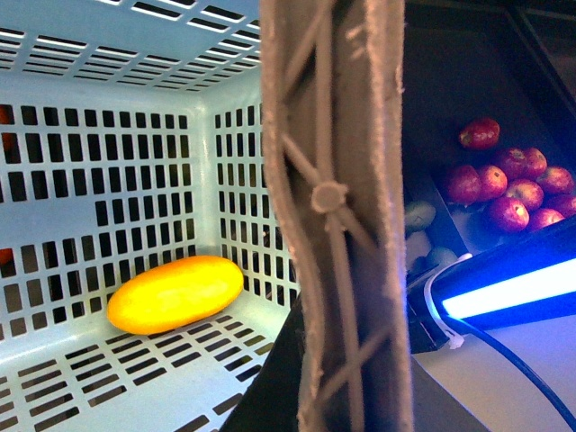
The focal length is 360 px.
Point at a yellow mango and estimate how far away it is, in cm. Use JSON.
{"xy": [183, 292], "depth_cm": 31.0}
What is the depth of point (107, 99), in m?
0.28
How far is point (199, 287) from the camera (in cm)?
31.7
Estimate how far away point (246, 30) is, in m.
0.21
